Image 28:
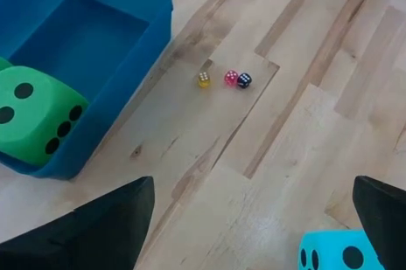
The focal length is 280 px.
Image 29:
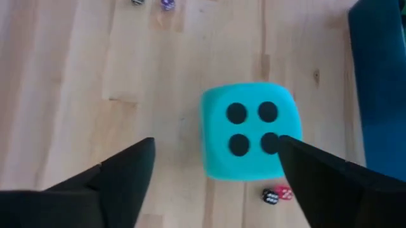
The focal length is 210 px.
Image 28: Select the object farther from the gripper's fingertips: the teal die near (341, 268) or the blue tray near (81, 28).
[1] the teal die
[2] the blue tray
2

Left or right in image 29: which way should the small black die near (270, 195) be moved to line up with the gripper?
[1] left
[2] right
1

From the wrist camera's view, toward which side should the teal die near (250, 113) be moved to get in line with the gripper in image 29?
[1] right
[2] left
2

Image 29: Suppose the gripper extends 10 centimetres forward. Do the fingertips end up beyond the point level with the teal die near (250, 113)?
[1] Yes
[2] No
1

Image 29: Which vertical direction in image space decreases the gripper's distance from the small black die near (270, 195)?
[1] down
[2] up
1

